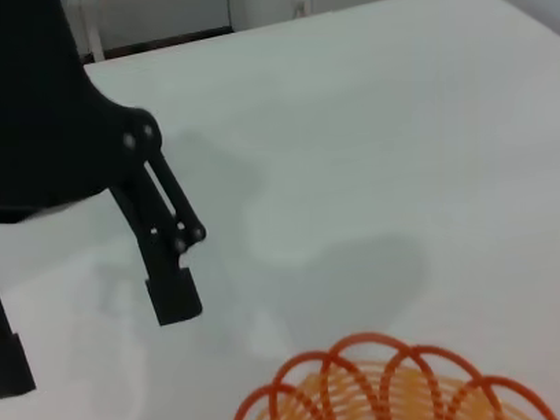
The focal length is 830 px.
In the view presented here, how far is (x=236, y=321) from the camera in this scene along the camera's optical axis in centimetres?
44.4

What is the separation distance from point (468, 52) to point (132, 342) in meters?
0.381

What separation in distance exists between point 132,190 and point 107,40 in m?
1.781

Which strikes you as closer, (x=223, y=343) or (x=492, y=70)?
(x=223, y=343)

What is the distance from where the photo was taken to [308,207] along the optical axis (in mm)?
519

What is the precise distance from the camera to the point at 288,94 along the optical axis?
0.632m

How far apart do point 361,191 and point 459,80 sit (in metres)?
0.160

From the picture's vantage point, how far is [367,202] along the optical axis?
20.53 inches

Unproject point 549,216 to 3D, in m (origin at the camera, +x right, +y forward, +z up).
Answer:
(0.160, 0.503, -0.003)

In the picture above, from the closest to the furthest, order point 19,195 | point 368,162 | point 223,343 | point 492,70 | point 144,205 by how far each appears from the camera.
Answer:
point 19,195 < point 144,205 < point 223,343 < point 368,162 < point 492,70

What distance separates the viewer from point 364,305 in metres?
0.451

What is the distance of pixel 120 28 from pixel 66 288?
158.5cm

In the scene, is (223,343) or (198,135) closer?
(223,343)

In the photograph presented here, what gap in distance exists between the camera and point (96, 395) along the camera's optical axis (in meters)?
0.408

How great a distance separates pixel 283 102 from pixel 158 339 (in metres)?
0.247

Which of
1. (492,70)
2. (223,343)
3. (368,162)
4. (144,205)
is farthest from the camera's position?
(492,70)

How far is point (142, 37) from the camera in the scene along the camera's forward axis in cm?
198.5

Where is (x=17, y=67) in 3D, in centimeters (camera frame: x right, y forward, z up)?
(-7.8, 24.5, 4.2)

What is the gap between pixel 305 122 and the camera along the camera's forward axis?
0.597m

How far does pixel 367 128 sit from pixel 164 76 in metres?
0.179

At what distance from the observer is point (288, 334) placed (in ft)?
1.431

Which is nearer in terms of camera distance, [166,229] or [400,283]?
[166,229]

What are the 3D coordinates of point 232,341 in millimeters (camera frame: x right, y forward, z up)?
(-25, 433, -68)
